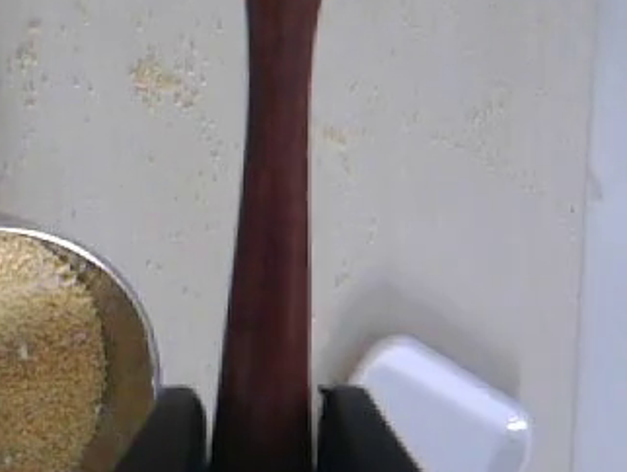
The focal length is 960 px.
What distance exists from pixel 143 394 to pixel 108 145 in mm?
95

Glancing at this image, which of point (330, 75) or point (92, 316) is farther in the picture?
point (330, 75)

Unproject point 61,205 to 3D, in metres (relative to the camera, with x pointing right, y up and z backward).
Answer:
(-0.090, 0.011, -0.338)

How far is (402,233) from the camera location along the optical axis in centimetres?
48.7

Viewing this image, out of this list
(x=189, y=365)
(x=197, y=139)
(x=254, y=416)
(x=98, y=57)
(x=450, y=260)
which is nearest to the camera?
(x=254, y=416)

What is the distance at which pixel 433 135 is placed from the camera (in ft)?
1.59

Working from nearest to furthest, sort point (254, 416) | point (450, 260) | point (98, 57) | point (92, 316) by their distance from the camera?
point (254, 416)
point (92, 316)
point (98, 57)
point (450, 260)

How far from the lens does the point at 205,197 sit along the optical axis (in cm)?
38.7

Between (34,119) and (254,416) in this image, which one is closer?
(254,416)

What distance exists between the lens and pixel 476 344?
562mm

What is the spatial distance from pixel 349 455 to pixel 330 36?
1.100ft

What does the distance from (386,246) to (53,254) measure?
0.23m

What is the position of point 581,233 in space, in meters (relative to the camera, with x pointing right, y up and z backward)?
(0.170, 0.002, -0.621)

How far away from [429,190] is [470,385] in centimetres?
12.3

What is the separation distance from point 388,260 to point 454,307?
2.79 inches

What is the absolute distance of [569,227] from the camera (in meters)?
0.61

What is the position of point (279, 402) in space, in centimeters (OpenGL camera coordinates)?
(-0.4, -1.8, -10.3)

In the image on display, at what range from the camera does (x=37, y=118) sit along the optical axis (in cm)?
32.3

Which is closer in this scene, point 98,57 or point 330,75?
point 98,57

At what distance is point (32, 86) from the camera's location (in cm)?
31.9

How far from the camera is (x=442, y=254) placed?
517mm

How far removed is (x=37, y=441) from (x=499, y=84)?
31.6cm

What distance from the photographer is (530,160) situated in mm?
558
